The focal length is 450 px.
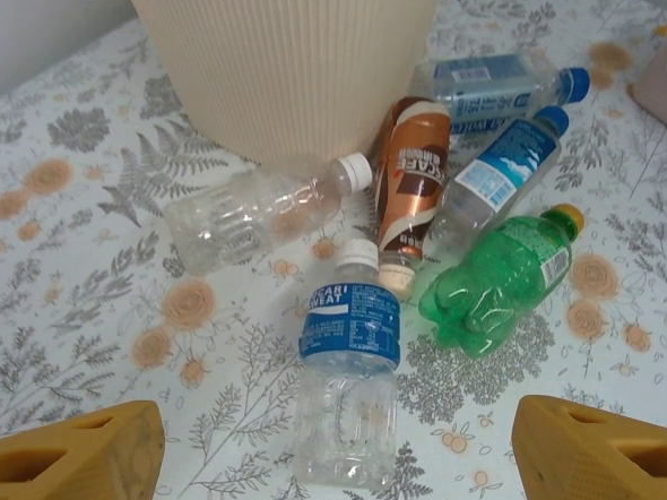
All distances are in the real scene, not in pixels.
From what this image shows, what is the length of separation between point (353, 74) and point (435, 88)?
4.66 inches

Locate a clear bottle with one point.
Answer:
(254, 215)

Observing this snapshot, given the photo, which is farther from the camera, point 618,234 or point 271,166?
point 618,234

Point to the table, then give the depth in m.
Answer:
[74, 266], 0.363 m

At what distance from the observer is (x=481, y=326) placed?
27.9 centimetres

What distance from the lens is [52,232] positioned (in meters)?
0.377

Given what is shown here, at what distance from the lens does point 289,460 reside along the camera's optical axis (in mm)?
294

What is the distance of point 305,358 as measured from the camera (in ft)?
0.937

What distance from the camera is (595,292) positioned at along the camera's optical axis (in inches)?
14.01

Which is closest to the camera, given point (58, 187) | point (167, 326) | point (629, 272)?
point (167, 326)

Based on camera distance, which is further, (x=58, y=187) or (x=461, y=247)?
(x=58, y=187)

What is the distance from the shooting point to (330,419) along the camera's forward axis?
0.286 metres

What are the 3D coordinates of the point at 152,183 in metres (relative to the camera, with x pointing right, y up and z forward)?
(-0.165, 0.060, 0.403)

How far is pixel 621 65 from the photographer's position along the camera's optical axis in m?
0.484

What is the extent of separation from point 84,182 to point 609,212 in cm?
47.3

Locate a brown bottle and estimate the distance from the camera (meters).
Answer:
(407,181), 0.342 meters

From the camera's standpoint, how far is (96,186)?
1.317 feet

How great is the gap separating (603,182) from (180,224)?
37.1 centimetres

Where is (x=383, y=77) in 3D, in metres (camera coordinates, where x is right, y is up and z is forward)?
(0.038, 0.129, 0.335)

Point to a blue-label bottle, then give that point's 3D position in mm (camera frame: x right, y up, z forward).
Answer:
(348, 380), at (10, -87, 297)

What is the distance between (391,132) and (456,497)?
26.9cm

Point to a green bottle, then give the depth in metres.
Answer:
[499,283], 0.289 metres
